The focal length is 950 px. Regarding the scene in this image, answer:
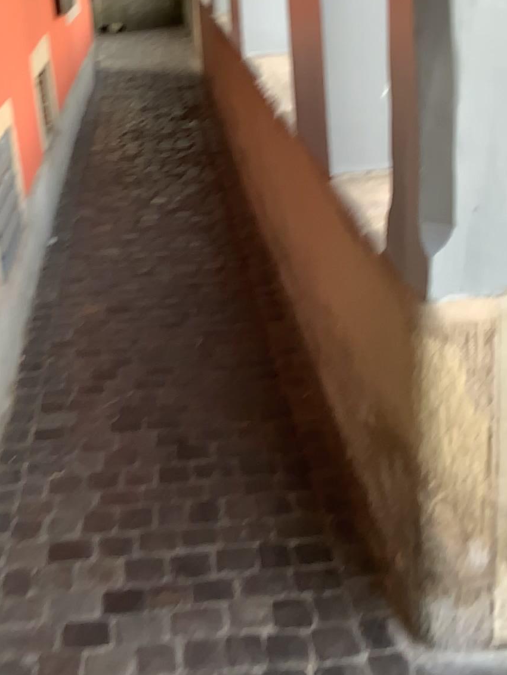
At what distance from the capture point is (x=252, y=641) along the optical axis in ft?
6.65

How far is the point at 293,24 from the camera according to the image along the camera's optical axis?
2.39 m

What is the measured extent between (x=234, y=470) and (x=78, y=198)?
8.83ft

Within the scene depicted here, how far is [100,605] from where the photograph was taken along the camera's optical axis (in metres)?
2.14

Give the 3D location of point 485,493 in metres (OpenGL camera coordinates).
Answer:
(0.43, -0.29, -1.84)

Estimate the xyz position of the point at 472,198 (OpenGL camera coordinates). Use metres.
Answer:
(0.37, 0.24, -1.61)

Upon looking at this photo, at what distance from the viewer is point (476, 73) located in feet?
5.02

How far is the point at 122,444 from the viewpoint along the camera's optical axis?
2734 millimetres

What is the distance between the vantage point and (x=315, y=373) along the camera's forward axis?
9.12ft

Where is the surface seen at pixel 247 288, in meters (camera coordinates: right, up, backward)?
(-0.02, 0.19, -3.71)

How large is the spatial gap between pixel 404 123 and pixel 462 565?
0.87m

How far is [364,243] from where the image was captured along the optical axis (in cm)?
206

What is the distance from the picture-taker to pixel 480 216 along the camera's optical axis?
1.63 m

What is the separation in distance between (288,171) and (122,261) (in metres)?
1.12

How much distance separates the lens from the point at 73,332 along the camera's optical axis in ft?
11.2

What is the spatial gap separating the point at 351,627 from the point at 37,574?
2.39 ft
